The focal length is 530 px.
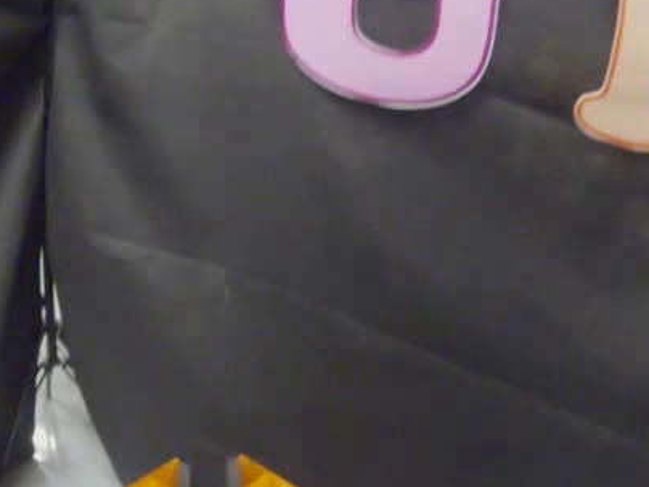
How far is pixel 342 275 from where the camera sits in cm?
59.7

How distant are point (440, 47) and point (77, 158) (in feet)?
1.626

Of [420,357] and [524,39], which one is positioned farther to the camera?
[420,357]

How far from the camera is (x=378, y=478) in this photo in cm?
64.7

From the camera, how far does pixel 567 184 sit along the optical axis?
500mm

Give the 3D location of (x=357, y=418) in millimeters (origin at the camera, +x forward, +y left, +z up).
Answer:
(631, -51, -255)

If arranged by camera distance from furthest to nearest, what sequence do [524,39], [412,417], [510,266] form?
[412,417] → [510,266] → [524,39]

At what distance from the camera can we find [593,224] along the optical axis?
502 millimetres

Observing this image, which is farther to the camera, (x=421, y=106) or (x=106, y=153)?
(x=106, y=153)

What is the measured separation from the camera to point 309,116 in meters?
0.574

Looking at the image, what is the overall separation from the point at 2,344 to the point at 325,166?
55.5 cm

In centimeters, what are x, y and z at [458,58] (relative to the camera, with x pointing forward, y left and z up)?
(50.2, -15.2, 21.9)

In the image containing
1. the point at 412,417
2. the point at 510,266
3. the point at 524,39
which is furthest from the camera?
the point at 412,417

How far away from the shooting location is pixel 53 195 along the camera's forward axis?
66.0 centimetres

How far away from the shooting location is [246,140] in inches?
23.61

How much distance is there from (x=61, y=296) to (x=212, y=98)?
17.04 inches

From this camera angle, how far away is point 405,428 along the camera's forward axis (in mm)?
615

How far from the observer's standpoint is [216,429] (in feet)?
2.330

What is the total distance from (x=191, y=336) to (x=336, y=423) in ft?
0.790

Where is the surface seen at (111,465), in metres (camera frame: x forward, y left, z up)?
(0.865, 0.402, -0.507)

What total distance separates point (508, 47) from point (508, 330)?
344 mm

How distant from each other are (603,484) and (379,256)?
0.485 meters
